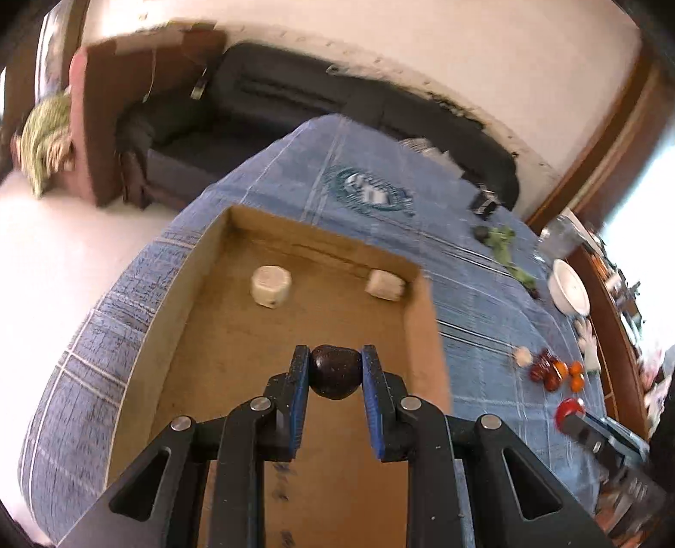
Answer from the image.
Input: What distance separates the open cardboard box near (234, 338) from the camera in mm? No need to be exact. Just the number.
Output: 180
Input: How far back from the lens is the dark sofa near (294, 98) in mm? No need to be exact. Just the number.
Output: 1121
Input: How far does the dark brown round fruit near (336, 373) lie from the point of view of this shot in mm? No need to be exact. Just the number.
Output: 108
Input: Of the two, pixel (151, 189) and pixel (296, 110), which is closest to the camera?
Output: pixel (151, 189)
Input: camera to pixel (207, 345) longer than camera to pixel (551, 174)? Yes or no?
Output: no
Input: How much farther off is pixel (124, 215) than pixel (364, 280) in mm? No need to be exact. Just the number.
Output: 770
Input: What's the distance from my viewpoint to pixel (167, 84) in mm? No need to be exact. Just the number.
Output: 887
Input: Please estimate how far the open cardboard box near (234, 338) lies from the dark sofa near (294, 98). [mm] No need to be exact. Just the number.
Output: 1341
